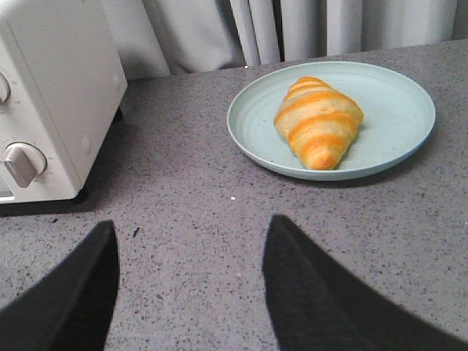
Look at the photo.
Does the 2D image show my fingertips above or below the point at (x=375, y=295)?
above

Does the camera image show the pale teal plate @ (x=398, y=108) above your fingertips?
yes

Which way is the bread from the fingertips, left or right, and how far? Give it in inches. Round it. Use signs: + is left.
-5

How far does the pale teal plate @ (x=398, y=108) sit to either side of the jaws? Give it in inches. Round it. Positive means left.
-9

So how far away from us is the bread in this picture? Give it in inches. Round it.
16

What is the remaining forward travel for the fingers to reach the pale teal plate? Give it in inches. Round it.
13

